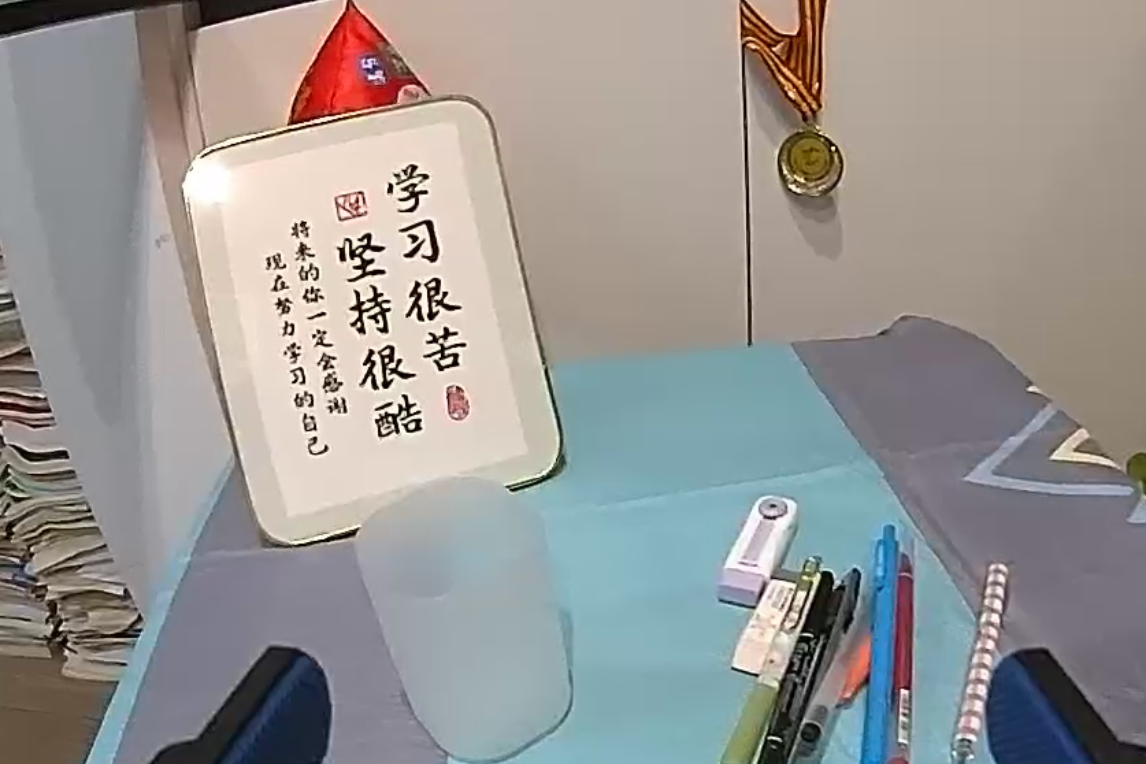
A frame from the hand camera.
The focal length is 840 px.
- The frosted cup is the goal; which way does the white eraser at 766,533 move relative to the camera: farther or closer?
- closer
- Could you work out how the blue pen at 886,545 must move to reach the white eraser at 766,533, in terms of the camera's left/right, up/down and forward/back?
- left 5.4 centimetres / up 0.2 centimetres / forward 3.8 centimetres
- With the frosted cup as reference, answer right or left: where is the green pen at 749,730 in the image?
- right
